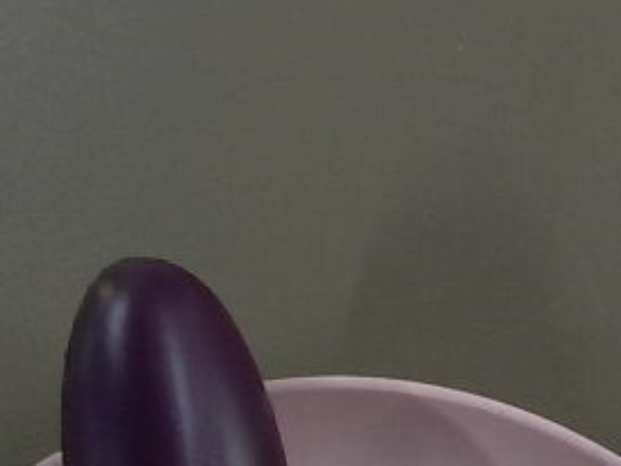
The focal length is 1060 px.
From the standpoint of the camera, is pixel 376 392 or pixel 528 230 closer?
pixel 376 392

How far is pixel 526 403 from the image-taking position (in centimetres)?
24.0

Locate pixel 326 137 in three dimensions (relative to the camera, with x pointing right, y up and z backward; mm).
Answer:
(4, 25, -272)

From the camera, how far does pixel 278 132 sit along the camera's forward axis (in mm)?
275

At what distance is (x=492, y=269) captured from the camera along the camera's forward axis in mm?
252

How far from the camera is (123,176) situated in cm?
27.9

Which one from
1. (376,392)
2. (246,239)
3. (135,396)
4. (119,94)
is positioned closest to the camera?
(135,396)

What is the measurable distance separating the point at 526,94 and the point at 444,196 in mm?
35

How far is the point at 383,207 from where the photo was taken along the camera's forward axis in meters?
0.263

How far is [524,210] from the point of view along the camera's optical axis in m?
0.256

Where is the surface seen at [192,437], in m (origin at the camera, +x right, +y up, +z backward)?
(-0.019, -0.034, -0.180)

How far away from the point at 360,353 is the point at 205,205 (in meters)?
0.056

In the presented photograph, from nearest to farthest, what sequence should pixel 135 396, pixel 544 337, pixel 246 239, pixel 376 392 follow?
pixel 135 396, pixel 376 392, pixel 544 337, pixel 246 239

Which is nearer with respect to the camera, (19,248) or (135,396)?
(135,396)

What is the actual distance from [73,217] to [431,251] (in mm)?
92

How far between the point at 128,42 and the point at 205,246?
0.065 m

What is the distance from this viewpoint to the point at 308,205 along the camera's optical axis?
26.7 centimetres

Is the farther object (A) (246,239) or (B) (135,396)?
(A) (246,239)

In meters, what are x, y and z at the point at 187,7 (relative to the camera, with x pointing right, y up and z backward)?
(-0.033, 0.062, -0.293)

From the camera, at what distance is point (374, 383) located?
220 millimetres

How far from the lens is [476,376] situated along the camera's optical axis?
0.244 meters

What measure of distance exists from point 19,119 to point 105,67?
0.026 meters

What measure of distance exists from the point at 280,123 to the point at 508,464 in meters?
0.109
